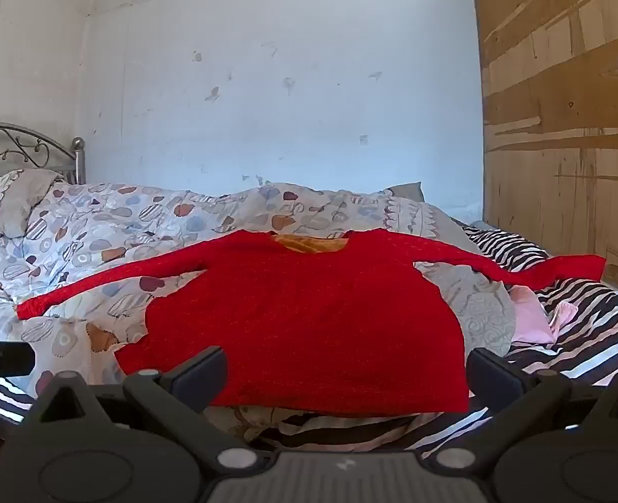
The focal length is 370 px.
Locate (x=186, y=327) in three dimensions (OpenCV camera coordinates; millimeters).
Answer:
(-139, 84, 399)

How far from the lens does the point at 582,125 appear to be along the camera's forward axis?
0.790 m

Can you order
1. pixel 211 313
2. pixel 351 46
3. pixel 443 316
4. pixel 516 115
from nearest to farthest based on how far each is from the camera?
pixel 443 316 → pixel 211 313 → pixel 516 115 → pixel 351 46

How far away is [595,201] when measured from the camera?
0.762 meters

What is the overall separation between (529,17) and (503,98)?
0.422m

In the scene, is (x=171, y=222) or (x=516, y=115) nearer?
(x=171, y=222)

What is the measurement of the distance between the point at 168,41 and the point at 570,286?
7.125 feet

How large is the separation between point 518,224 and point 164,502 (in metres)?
1.529

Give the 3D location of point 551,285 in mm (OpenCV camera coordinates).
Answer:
(422, 58, 552)

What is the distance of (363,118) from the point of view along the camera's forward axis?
173.9cm

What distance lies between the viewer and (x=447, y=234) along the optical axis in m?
0.848

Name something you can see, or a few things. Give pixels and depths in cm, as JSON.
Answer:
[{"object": "red sweater", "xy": [313, 319], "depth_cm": 39.4}, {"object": "wooden wardrobe", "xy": [589, 111], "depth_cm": 74.1}, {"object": "pale pink garment", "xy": [538, 319], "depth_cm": 42.9}, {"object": "black-and-white striped sheet", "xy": [609, 343], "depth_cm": 33.4}]

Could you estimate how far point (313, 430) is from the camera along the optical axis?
0.346 metres

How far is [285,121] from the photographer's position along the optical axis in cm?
179.2

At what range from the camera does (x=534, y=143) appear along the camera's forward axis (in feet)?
3.665

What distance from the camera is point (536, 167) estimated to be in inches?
43.94

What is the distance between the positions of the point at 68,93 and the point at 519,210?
2.514 metres

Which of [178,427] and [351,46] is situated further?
[351,46]
